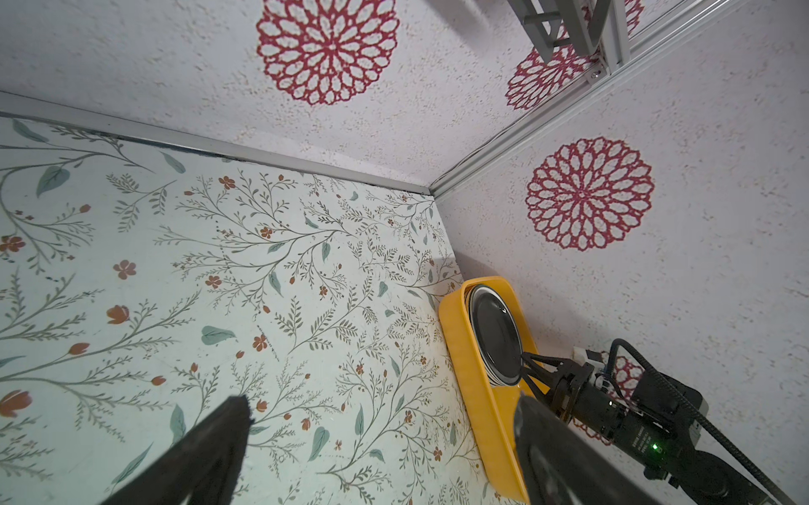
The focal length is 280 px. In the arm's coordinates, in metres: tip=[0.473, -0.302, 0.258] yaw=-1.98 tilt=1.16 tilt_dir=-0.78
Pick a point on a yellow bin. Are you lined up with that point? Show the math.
Yellow bin: at (490, 402)
Going straight down, the gripper lands at: (197, 430)
Offset right in the picture ≈ 0.397 m
Offset up in the picture ≈ 0.038 m
Picture right, in the arm's axes = (cos(yaw), sin(yaw)) = (cos(-1.98), sin(-1.98)) = (-0.398, -0.917)
Picture up, in the arm's axes = (-sin(yaw), cos(yaw)) = (0.917, -0.398)
Move = offset right × picture right + offset up × picture up = 0.397 × (-0.398, -0.917) + 0.038 × (0.917, -0.398) = (-0.123, -0.379) m
Goal = tip + move = (0.473, -0.302) + (-0.123, -0.379) = (0.350, -0.681) m
Distance to move = √((-0.123)² + (-0.379)²) = 0.398 m
Lined up (within 0.02 m)? 0.398 ≥ 0.02, so no
